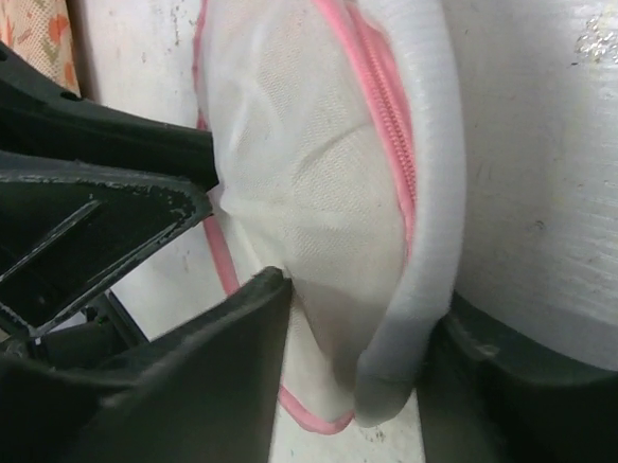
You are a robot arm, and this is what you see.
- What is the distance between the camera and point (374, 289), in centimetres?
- It's about 12.0 cm away.
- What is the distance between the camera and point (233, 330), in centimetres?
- It's about 9.4 cm away.
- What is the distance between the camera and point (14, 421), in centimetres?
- It's about 3.8 cm away.
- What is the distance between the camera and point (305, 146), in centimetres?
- It's about 12.5 cm away.
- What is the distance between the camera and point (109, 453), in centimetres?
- It's about 5.1 cm away.
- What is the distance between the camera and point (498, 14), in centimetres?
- It's about 11.3 cm away.
